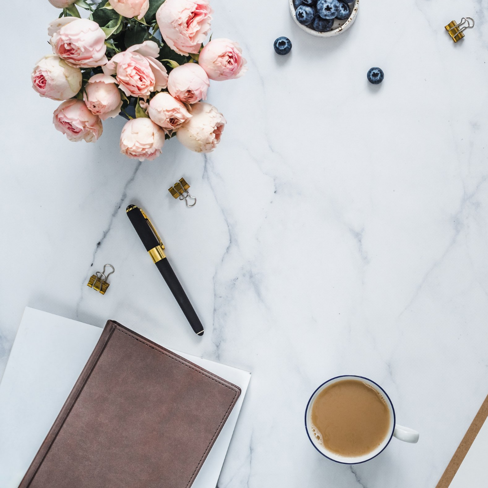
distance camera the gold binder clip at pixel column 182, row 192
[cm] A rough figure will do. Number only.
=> 65
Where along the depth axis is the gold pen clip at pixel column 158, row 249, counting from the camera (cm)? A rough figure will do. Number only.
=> 64
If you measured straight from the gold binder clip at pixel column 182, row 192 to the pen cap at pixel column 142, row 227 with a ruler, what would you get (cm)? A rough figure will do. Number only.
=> 5
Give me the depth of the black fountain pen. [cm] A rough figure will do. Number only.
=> 64
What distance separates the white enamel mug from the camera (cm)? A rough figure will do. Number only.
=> 62
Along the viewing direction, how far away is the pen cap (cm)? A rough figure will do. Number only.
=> 64
